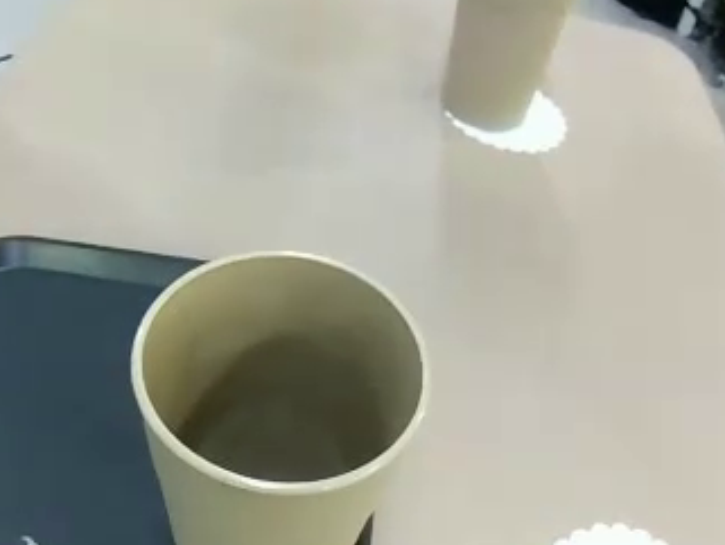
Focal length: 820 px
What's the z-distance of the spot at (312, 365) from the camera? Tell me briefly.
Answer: The spot at (312, 365) sits 28.8cm from the camera.
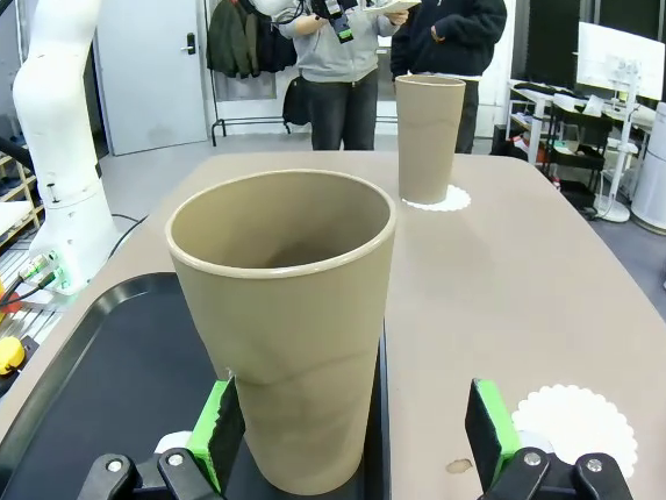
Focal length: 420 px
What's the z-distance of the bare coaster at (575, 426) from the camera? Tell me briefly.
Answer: The bare coaster at (575, 426) sits 23.6cm from the camera.
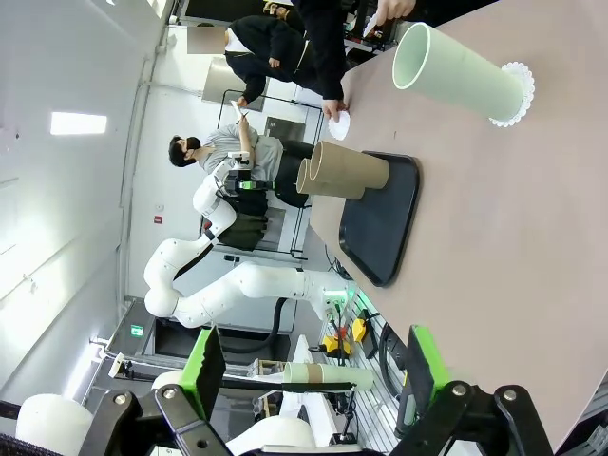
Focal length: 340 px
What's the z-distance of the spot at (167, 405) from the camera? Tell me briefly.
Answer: The spot at (167, 405) sits 9.0cm from the camera.
